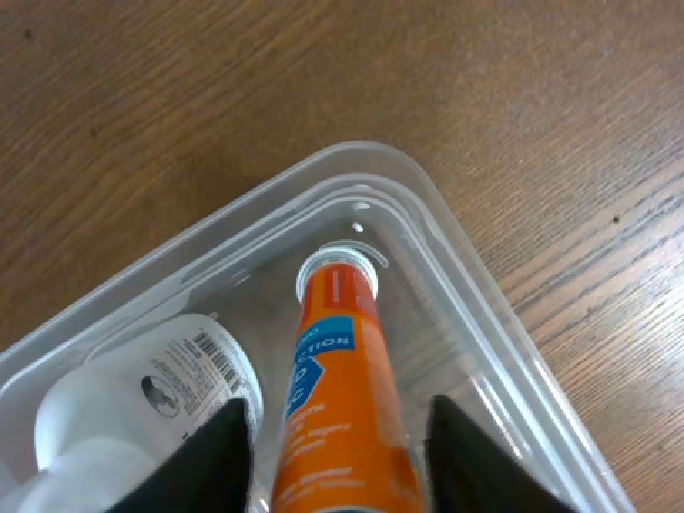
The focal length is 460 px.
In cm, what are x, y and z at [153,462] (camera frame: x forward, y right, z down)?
(11.3, -4.6, 5.0)

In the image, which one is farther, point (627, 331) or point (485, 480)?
point (627, 331)

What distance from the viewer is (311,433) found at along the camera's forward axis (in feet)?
0.284

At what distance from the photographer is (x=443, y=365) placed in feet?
0.689

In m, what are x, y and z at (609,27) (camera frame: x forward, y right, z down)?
(0.199, 0.116, -0.099)

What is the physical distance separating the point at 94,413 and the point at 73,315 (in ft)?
0.402

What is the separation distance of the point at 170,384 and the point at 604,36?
8.70 inches

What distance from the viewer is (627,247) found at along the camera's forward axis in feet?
0.668

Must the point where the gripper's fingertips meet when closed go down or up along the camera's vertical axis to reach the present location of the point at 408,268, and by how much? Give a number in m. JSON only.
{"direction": "up", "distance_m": 0.029}

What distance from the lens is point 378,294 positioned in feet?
0.685

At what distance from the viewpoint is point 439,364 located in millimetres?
210

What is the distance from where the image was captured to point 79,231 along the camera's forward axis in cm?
21.4

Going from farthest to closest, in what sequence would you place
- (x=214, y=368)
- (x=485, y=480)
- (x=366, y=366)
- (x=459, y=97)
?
1. (x=459, y=97)
2. (x=214, y=368)
3. (x=366, y=366)
4. (x=485, y=480)

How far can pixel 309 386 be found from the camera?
101mm

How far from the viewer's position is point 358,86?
0.204 meters

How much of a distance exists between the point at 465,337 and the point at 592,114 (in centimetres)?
11.2

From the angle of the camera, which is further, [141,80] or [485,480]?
[141,80]

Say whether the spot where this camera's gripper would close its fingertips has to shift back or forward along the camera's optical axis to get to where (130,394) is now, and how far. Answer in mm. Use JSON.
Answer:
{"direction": "forward", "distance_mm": 26}

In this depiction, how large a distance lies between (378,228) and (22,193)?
0.545 feet

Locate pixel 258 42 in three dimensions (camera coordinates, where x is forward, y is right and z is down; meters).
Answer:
(0.205, -0.037, -0.095)

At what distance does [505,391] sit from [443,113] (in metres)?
0.128

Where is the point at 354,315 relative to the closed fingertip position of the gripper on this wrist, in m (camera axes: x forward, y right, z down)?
(0.037, 0.004, -0.017)

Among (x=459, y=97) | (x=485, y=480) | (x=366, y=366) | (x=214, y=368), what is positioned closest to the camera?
(x=485, y=480)

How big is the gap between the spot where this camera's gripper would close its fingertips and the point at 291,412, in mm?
11

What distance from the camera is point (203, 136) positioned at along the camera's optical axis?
20.9 centimetres

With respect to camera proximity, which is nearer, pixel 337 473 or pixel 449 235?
pixel 337 473
